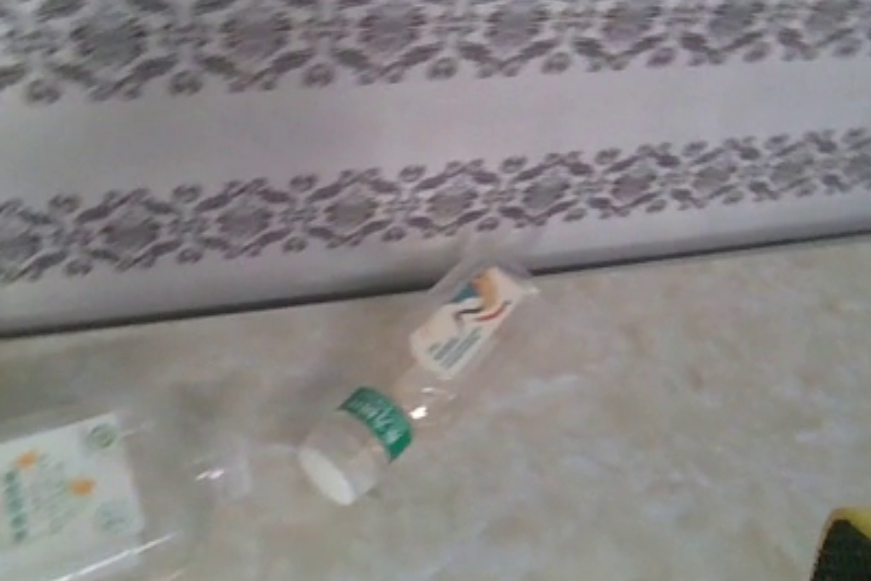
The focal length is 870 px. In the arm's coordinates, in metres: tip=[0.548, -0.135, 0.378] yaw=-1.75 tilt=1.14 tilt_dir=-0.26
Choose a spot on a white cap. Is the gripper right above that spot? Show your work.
White cap: pixel (336, 461)
Spot straight below the gripper: below the image
Offset right in the image ≈ 0.034 m
Offset up in the image ≈ 0.143 m
Image right, in the arm's axes = (cos(yaw), sin(yaw)) = (cos(-1.75), sin(-1.75)) = (-0.178, -0.984)
Image up, in the arm's axes = (-sin(yaw), cos(yaw)) = (0.984, -0.178)
Move = offset right × image right + offset up × image up = 0.034 × (-0.178, -0.984) + 0.143 × (0.984, -0.178) = (0.135, -0.059) m
Goal = tip + move = (0.548, -0.135) + (0.135, -0.059) = (0.683, -0.194) m
Distance to move = √(0.135² + (-0.059)²) = 0.147 m
Lined up (within 0.02 m)? 0.147 ≥ 0.02, so no
